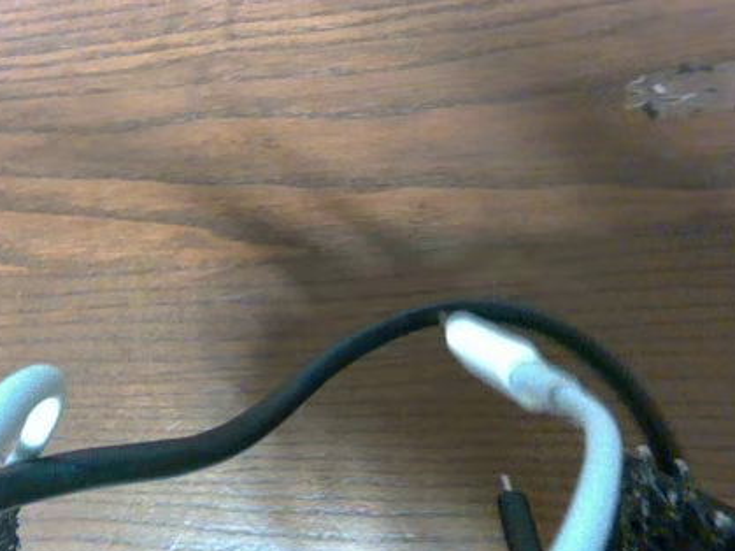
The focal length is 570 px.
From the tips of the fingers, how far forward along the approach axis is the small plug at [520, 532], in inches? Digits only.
1.6

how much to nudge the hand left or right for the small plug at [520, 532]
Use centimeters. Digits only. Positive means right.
6.0

